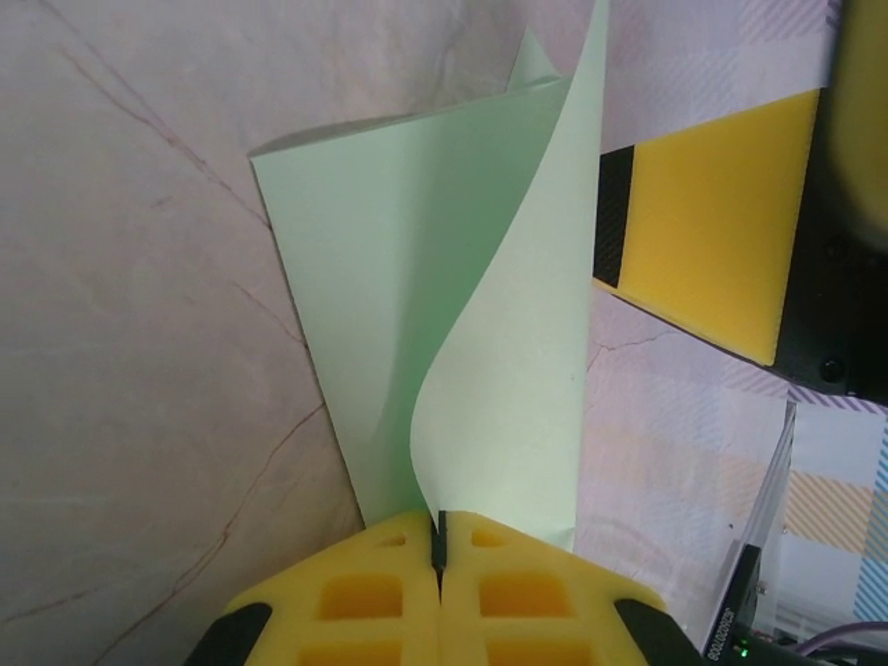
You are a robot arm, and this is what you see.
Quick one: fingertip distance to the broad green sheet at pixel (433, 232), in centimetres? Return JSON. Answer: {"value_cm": 5.2}
